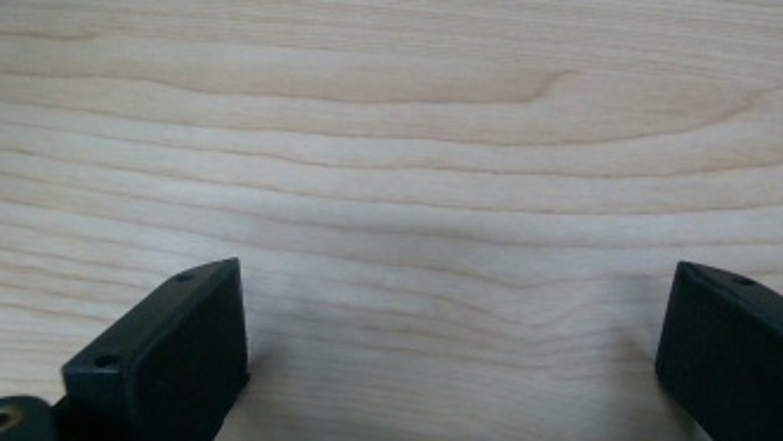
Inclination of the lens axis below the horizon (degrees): 58
